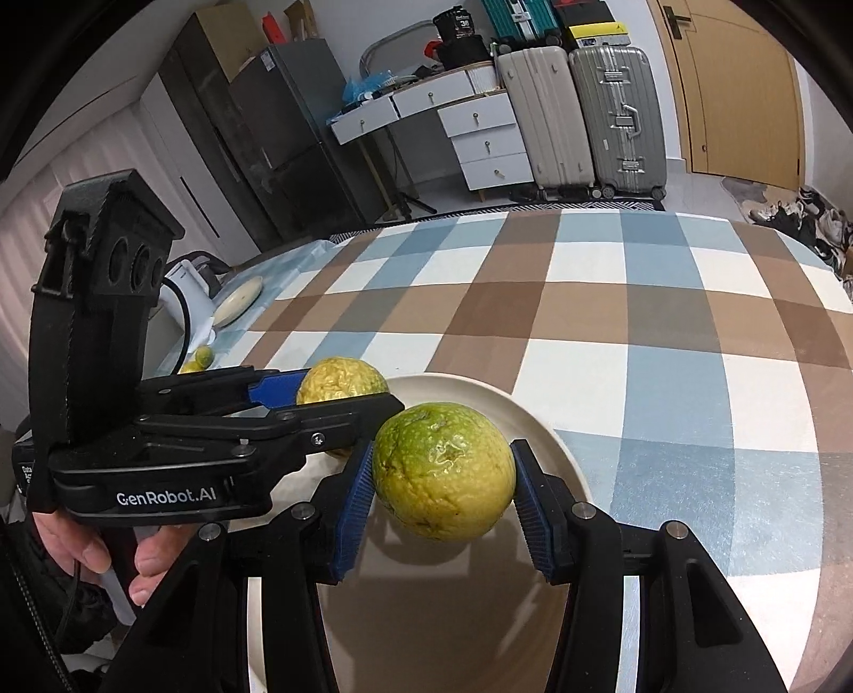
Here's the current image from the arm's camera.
**Question:** Could you tell me the width of the smoother green-yellow fruit @ (442, 462)?
A. 6.8 cm
B. 4.7 cm
**Answer:** B

**Question:** Which would the camera see as farther away: the cream plate @ (247, 292) or the smoother green-yellow fruit @ (442, 462)?
A. the cream plate
B. the smoother green-yellow fruit
**Answer:** A

